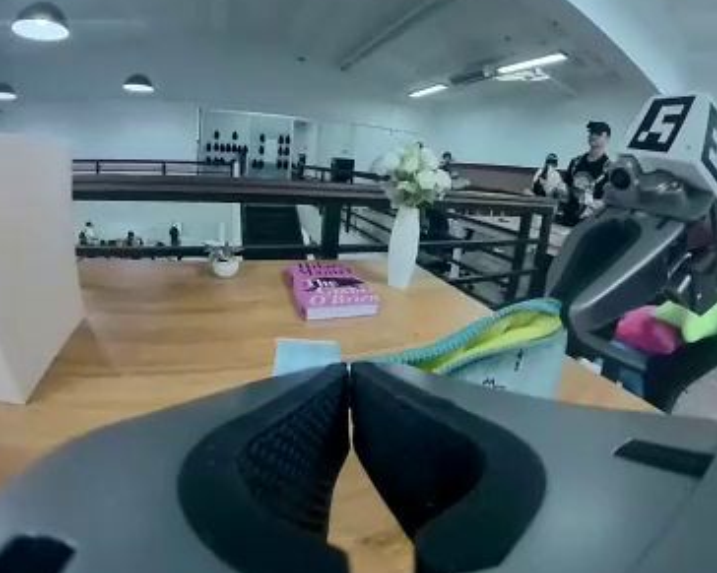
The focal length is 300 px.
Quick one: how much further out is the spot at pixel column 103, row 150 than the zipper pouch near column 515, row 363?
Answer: 3.84m
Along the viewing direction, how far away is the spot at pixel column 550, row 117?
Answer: 4.11m
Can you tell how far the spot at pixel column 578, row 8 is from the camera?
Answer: 0.99m
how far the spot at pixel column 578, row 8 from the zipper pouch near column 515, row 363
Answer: 2.07m
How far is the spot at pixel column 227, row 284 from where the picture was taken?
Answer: 0.67m
